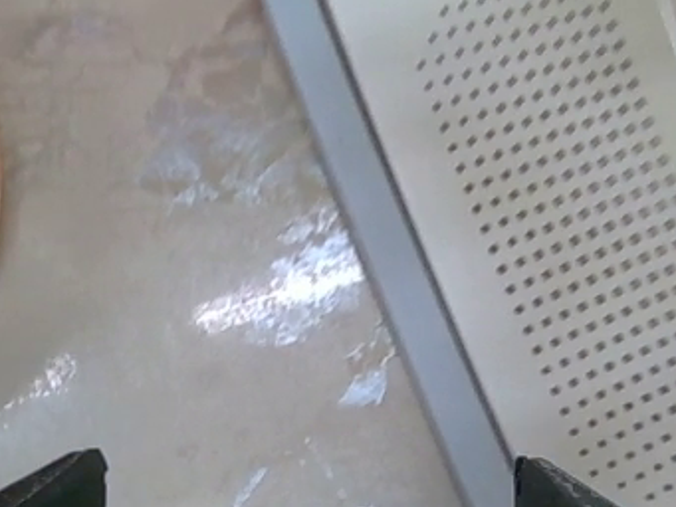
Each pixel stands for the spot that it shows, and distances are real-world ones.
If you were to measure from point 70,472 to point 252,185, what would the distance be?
0.246 meters

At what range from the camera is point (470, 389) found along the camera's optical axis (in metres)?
0.356

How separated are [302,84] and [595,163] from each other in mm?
149

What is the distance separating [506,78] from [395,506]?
0.214 m

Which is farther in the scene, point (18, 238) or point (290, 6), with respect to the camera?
point (290, 6)

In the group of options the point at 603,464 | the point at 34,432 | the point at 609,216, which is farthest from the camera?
the point at 609,216

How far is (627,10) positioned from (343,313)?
8.49 inches

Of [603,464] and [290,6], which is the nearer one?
[603,464]

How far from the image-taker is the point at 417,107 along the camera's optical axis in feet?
1.256

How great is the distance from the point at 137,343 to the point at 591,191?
9.17 inches

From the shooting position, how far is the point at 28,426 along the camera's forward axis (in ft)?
1.083

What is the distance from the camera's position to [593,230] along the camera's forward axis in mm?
384

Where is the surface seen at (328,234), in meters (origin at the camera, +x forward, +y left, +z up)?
(0.365, 0.005, 0.008)

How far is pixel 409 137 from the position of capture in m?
0.379

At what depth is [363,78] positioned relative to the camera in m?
0.382

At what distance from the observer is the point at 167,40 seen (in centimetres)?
37.5

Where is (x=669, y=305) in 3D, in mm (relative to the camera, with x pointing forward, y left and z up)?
(377, -163, -26)

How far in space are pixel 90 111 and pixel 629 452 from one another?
0.299 metres

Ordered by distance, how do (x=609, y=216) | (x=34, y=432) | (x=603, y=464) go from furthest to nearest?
(x=609, y=216), (x=603, y=464), (x=34, y=432)

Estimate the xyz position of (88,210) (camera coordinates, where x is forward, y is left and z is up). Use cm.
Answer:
(35.4, 11.2, 1.9)

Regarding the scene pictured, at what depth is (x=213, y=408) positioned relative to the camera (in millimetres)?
341

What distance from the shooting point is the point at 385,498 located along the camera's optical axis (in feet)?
1.121
